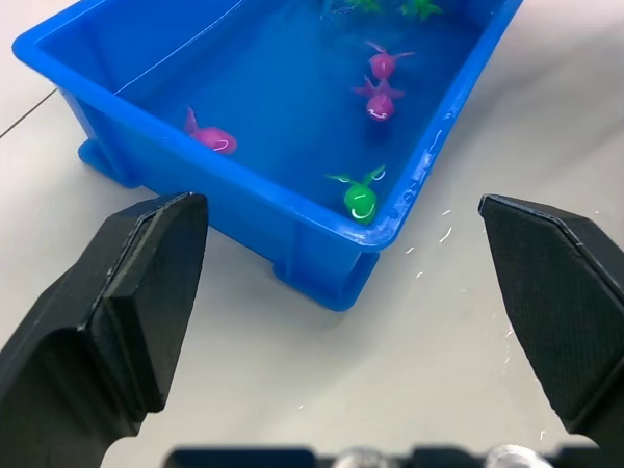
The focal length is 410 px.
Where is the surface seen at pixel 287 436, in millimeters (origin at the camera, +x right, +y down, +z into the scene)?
(-12, 94, 191)

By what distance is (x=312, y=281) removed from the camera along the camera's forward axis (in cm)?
21.3

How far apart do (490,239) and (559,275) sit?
0.027 meters

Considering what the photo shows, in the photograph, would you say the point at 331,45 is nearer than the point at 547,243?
No

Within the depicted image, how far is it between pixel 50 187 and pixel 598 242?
0.885 feet

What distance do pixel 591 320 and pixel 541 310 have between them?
12 millimetres

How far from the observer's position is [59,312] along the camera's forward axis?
0.182 ft

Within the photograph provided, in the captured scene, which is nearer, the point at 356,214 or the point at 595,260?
the point at 595,260

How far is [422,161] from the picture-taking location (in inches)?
7.02

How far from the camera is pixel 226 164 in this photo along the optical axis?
161 mm

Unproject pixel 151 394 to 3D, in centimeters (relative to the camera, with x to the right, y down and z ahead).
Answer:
(-2.6, 2.6, 6.7)

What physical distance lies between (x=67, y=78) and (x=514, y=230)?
0.184 m

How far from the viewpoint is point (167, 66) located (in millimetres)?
255

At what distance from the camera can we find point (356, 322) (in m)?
0.223

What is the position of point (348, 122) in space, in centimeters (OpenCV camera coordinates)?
(2.4, -7.5, 27.1)

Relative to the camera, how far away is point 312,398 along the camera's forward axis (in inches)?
7.92

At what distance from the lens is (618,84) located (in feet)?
1.204

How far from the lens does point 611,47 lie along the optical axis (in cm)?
39.4

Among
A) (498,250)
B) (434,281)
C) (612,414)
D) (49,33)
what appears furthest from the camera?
(434,281)

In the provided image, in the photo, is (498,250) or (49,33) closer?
(498,250)

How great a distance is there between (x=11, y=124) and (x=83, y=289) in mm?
276

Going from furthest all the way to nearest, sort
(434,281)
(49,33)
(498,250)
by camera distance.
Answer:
(434,281) → (49,33) → (498,250)

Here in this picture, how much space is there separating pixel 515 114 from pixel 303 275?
0.237 meters
